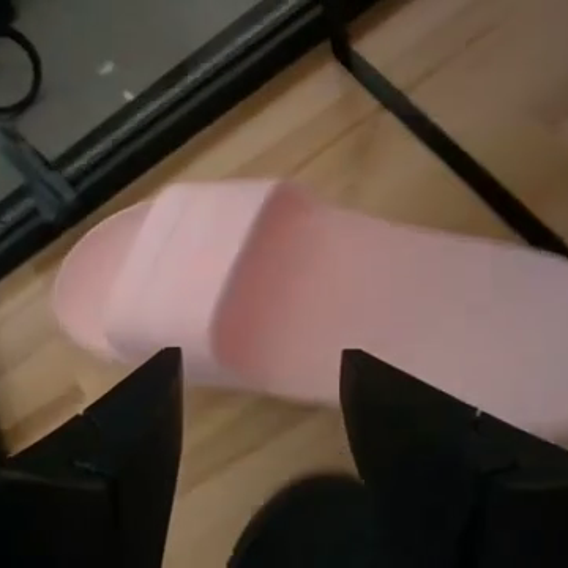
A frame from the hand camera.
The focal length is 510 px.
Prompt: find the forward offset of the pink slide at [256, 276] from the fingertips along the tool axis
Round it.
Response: 12 centimetres

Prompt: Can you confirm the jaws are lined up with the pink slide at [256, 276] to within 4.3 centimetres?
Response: Yes

